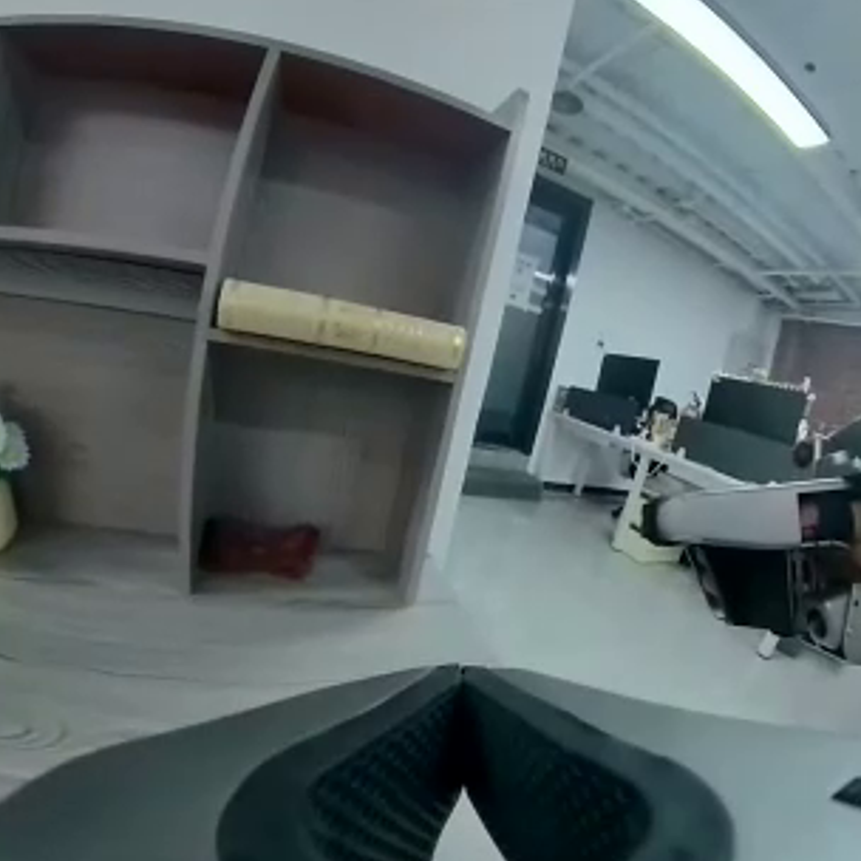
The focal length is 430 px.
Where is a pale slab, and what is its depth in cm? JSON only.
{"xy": [341, 318], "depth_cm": 37.0}
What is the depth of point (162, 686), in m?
0.289
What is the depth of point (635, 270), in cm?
387.9
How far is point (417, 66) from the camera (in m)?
0.472
